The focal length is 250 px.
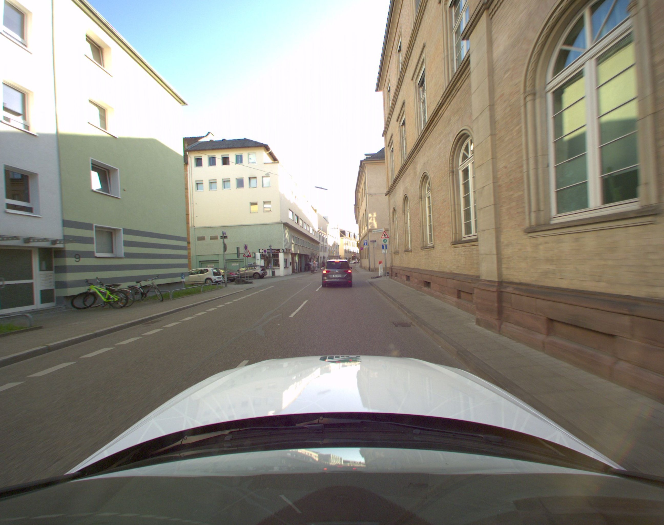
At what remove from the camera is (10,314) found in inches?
265

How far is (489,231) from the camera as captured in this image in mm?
4709

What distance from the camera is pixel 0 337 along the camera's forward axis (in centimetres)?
581

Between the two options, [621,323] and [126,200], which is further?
[126,200]

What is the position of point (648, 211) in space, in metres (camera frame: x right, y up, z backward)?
(3.01, 0.47, -2.40)

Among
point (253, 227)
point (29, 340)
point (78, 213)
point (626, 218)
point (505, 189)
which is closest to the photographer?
point (626, 218)

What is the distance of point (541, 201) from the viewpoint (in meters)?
3.77

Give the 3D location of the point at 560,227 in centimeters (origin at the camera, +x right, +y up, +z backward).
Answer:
(297, 44, -328)

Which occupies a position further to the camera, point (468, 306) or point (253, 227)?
point (253, 227)

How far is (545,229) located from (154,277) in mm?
13534

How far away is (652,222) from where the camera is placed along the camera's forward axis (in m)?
2.39

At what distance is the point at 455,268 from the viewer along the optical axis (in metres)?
7.08

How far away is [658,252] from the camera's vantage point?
2356 millimetres

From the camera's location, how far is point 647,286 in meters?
2.45

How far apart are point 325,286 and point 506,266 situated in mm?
10536

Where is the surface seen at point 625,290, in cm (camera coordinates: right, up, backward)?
(307, -31, -264)

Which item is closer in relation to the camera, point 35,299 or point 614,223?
point 614,223

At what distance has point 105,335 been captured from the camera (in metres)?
6.38

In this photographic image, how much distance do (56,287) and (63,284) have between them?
0.27 metres

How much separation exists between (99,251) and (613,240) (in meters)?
15.7

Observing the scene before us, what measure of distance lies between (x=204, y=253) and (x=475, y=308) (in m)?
31.4

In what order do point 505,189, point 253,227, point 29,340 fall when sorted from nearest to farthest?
point 505,189 < point 29,340 < point 253,227

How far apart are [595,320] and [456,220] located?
467 cm
